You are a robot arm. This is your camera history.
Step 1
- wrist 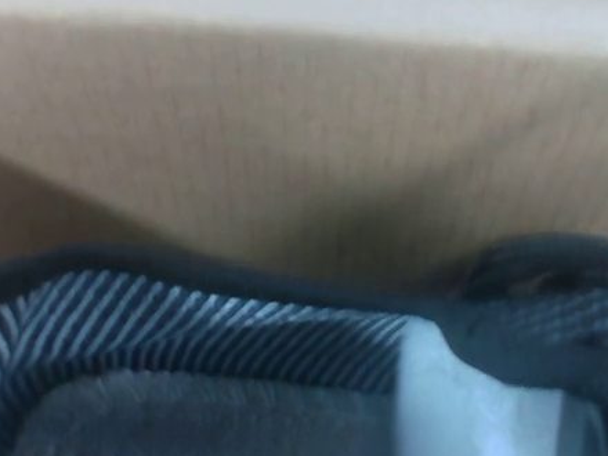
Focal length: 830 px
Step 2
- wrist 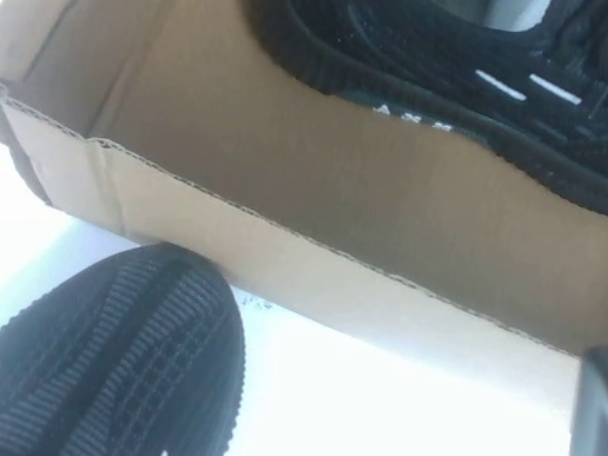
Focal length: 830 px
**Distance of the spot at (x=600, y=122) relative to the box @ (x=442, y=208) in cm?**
About 7.5 centimeters apart.

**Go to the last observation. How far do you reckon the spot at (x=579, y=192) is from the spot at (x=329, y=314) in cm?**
The distance is about 13.5 centimeters.

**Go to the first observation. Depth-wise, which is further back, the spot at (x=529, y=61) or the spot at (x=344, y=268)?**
The spot at (x=344, y=268), I'd say.

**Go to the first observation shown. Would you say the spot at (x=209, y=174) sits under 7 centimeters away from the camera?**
No

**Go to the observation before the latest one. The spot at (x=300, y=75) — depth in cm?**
That's 15.7 centimeters.

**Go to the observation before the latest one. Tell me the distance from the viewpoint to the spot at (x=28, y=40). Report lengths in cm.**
Its depth is about 15.7 centimeters.

